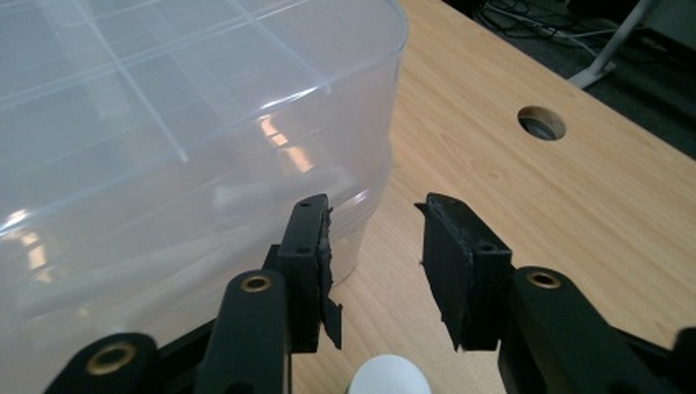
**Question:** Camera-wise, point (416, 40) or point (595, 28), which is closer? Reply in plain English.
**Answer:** Pretty sure it's point (416, 40).

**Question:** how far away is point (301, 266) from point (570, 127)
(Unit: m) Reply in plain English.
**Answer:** About 0.384m.

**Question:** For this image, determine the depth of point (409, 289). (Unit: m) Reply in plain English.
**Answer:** Roughly 0.254m.

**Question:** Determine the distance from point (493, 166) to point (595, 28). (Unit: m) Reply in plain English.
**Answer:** Just about 1.851m.

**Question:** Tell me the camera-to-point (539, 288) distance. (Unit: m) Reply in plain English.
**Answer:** Estimated at 0.063m.

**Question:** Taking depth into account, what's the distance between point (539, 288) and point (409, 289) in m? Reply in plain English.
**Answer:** About 0.198m apart.

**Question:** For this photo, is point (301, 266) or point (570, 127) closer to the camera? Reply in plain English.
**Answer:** Going with point (301, 266).

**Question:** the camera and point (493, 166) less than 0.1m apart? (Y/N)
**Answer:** N.

